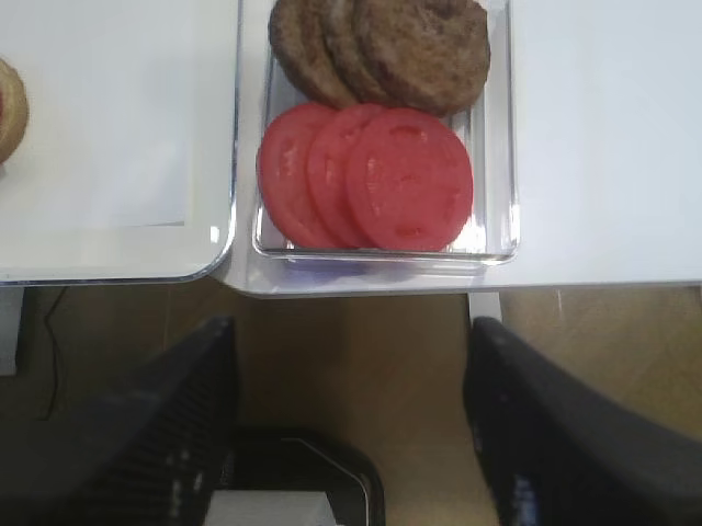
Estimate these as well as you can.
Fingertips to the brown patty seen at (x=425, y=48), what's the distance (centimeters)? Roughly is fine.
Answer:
23 cm
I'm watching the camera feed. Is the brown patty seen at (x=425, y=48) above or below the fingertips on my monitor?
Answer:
above
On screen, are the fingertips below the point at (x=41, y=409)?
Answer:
no
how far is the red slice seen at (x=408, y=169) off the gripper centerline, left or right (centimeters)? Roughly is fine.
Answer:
right 3 cm
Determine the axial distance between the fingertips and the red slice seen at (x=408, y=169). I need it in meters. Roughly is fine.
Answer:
0.19 m
